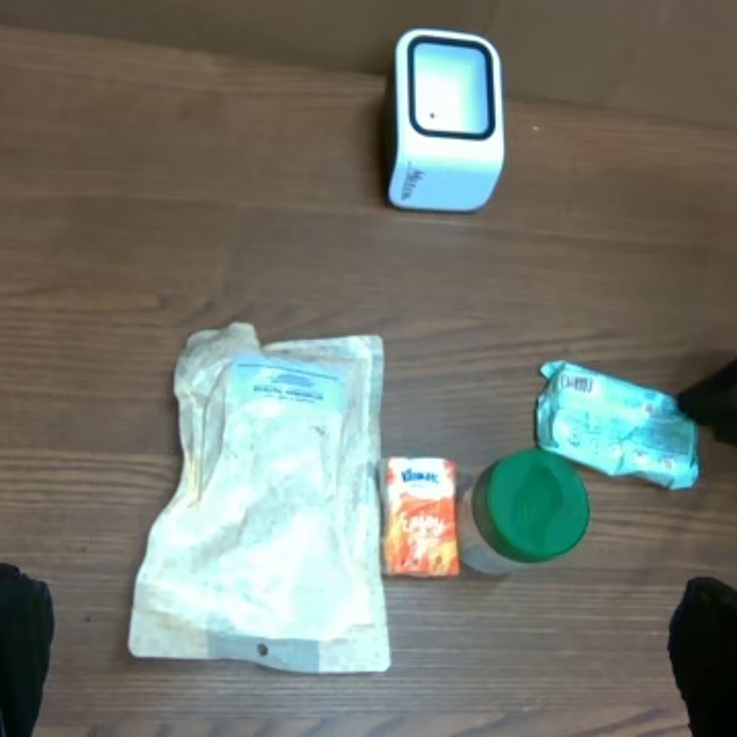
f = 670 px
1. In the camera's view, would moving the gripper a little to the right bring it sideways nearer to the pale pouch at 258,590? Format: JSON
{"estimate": "no"}
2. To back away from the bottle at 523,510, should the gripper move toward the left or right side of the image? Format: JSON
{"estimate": "left"}
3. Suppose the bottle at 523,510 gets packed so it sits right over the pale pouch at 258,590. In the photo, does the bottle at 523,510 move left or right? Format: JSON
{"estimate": "left"}
